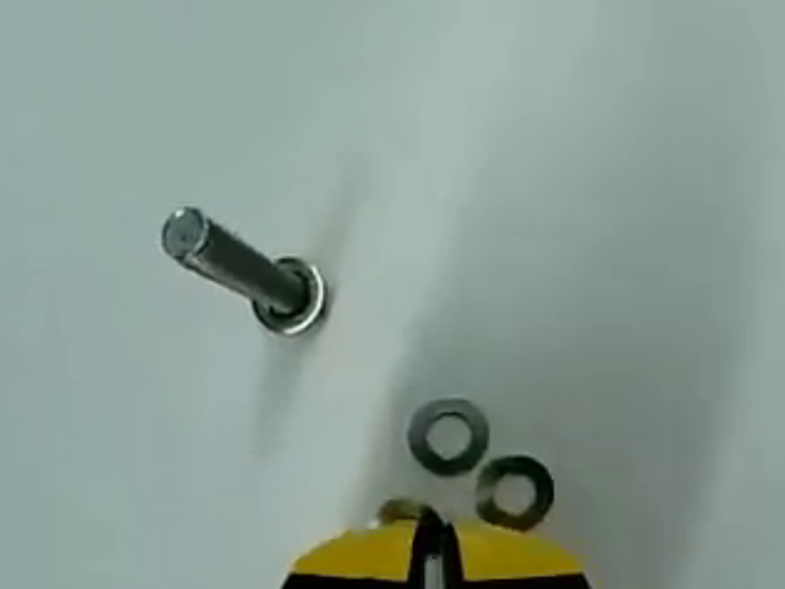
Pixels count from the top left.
(1) In this image, is the washer near (445,465) narrower than 4 cm? Answer yes or no.
Solution: Yes
(2) How far from the camera would you say the washer near (445,465) is?
Solution: 12.7 cm
